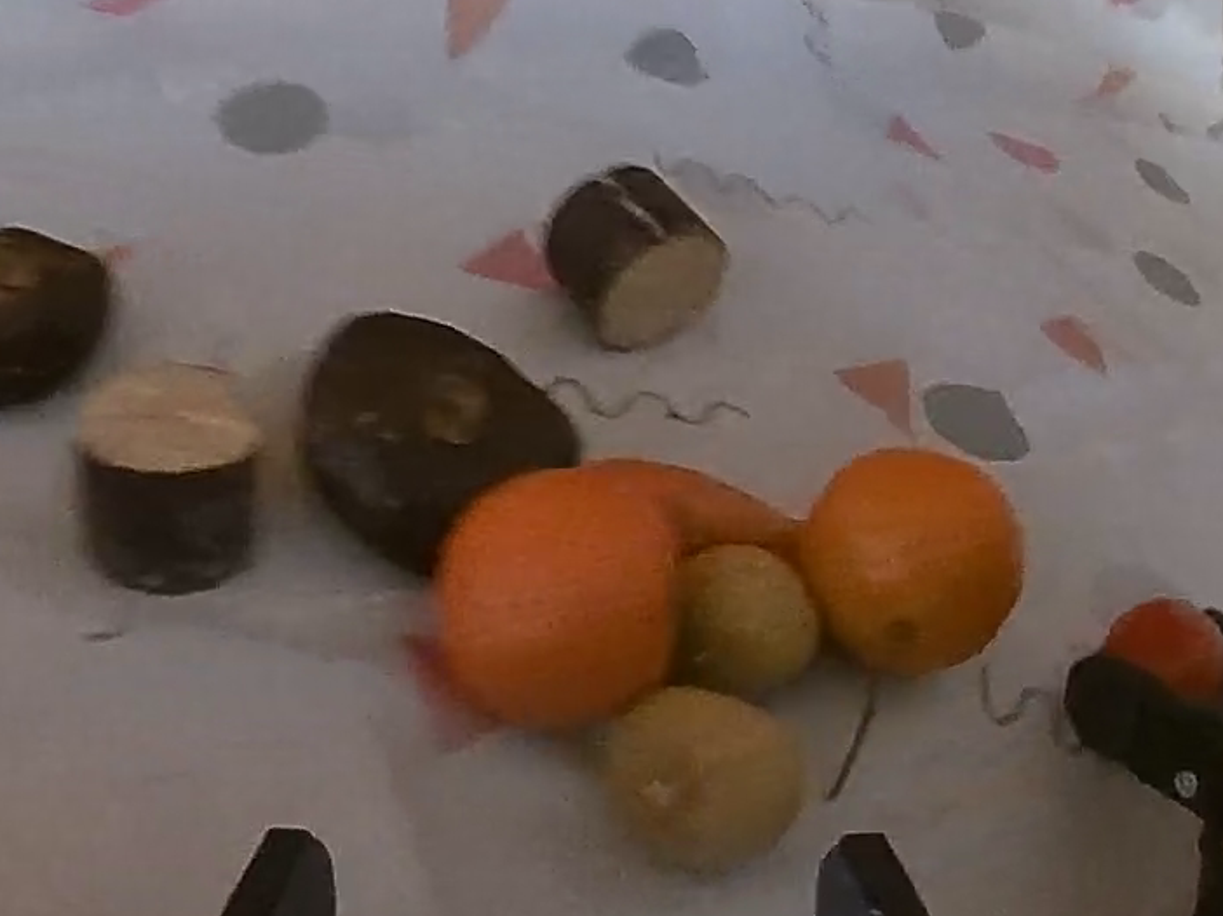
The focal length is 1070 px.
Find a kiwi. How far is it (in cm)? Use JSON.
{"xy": [697, 775], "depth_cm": 14.7}
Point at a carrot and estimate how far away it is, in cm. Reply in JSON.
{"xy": [720, 505], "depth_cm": 18.8}
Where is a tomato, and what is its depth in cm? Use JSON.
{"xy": [1168, 648], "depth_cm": 18.2}
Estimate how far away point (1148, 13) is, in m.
0.481
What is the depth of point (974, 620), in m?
0.176
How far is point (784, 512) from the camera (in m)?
0.194
